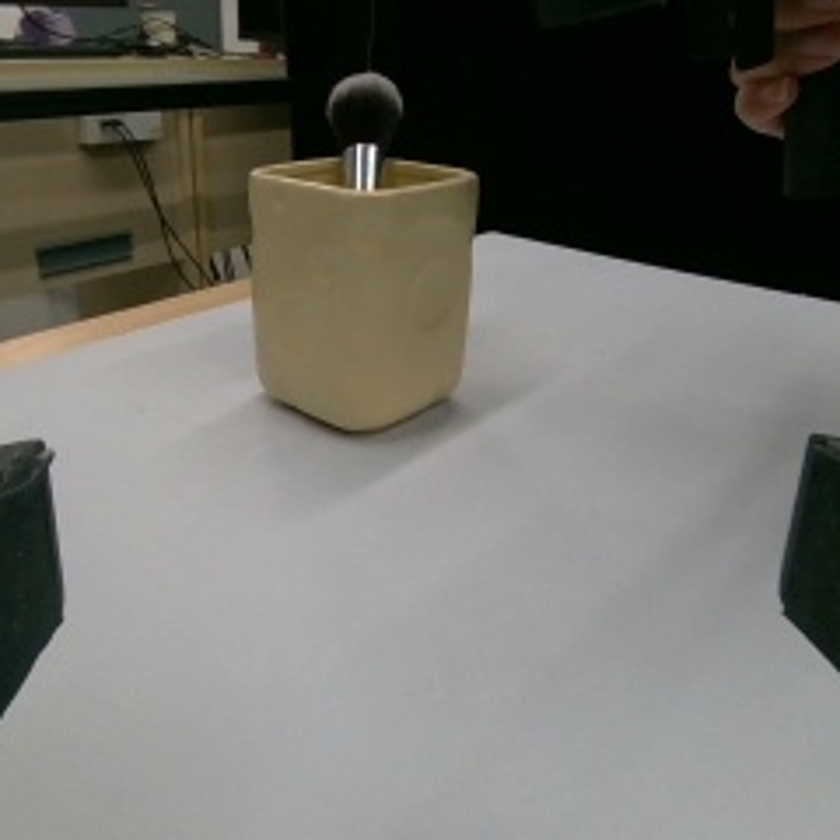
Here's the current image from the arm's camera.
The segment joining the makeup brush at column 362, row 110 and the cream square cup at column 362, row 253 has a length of 9.7 cm.
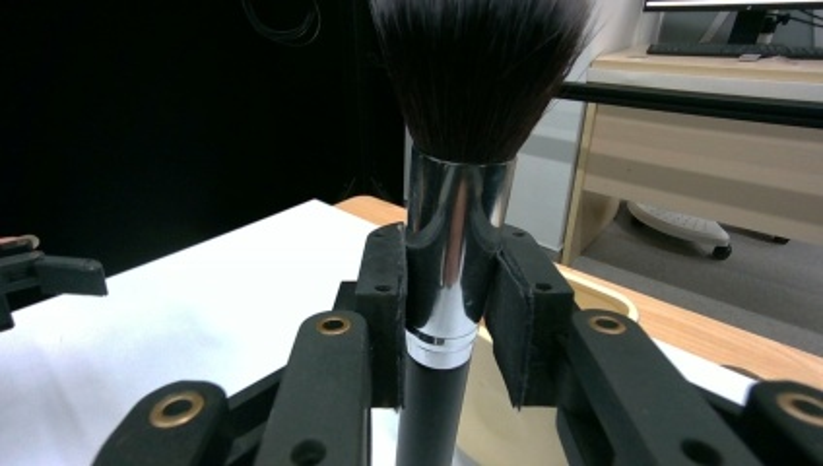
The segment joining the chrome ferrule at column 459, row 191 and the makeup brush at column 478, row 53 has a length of 2.5 cm.
